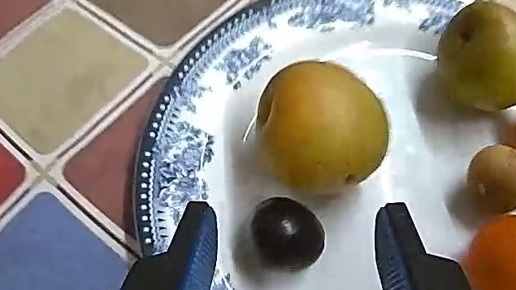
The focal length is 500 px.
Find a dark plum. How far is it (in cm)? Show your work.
Location: (288, 233)
Edges: (249, 234), (324, 234)
Size in pixels = 324 - 249 = 75 px
Actual size ≈ 2.5 cm
Distance from the camera = focal length · actual size / size in pixels = 500 · 2.5 / 75 = 16.7 cm
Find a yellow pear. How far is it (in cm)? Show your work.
Location: (323, 124)
Edges: (270, 80), (367, 177)
Size in pixels = √((367 - 270)² + (177 - 80)²) = 137 px
Actual size ≈ 4.8 cm
Distance from the camera = focal length · actual size / size in pixels = 500 · 4.8 / 137 = 17.5 cm
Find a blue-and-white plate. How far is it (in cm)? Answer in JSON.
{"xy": [179, 138], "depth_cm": 18.9}
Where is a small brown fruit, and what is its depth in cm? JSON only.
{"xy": [498, 178], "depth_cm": 18.0}
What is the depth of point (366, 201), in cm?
19.2
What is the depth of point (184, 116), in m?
0.196
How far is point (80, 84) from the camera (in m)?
0.214
